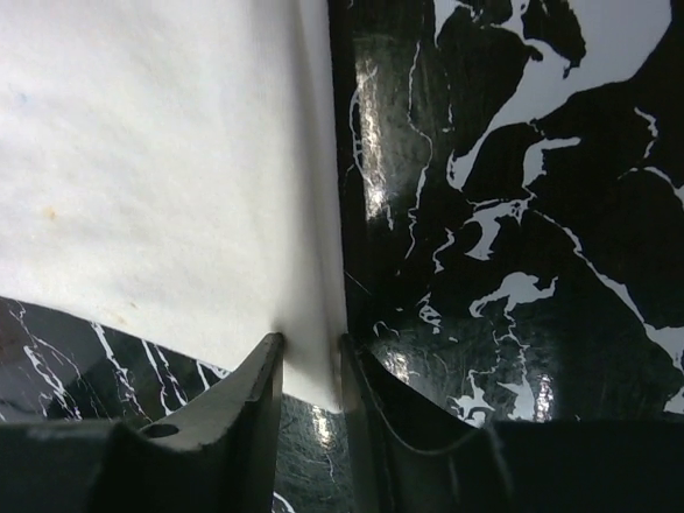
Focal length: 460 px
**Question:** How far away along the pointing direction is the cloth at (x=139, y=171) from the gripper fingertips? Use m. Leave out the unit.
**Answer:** 0.037

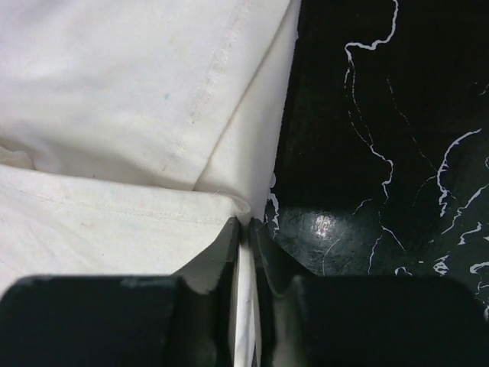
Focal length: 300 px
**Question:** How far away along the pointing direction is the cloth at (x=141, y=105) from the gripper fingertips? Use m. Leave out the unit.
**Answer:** 0.045

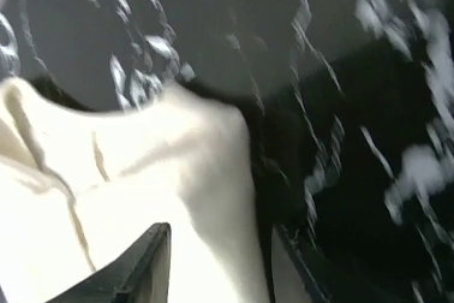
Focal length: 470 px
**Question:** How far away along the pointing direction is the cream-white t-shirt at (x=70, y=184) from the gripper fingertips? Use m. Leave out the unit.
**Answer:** 0.071

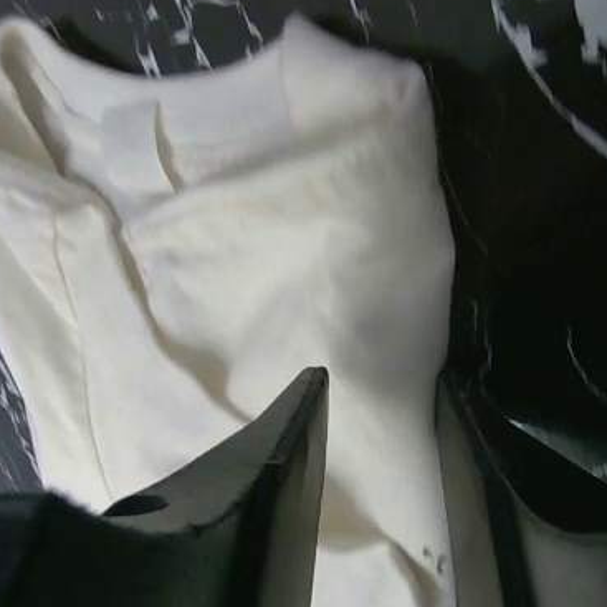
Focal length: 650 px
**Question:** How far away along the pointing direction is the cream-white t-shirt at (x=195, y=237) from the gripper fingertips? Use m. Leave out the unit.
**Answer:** 0.052

